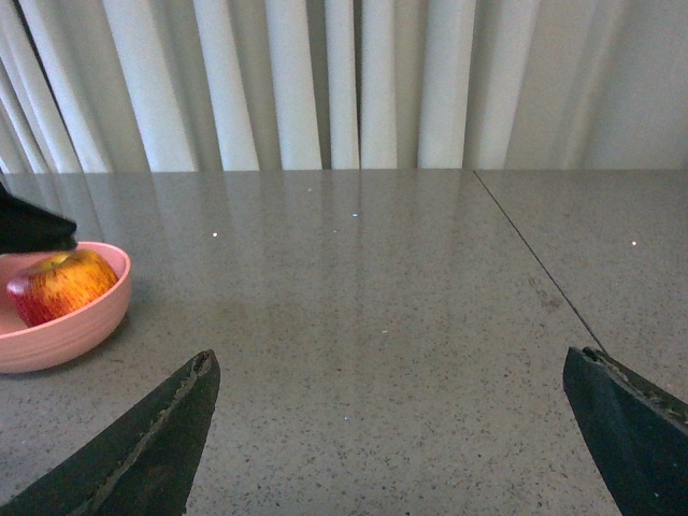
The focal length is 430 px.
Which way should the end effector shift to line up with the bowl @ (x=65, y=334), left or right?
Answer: left
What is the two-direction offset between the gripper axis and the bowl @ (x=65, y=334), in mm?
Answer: left by 199 mm; down by 117 mm
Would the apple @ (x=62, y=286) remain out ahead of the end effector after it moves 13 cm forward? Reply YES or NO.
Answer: YES
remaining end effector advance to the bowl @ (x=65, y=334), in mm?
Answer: 149 mm
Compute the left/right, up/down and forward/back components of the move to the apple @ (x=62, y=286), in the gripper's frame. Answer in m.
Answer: left by 0.211 m; down by 0.098 m; forward by 0.180 m
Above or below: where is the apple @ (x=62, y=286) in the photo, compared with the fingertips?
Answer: above
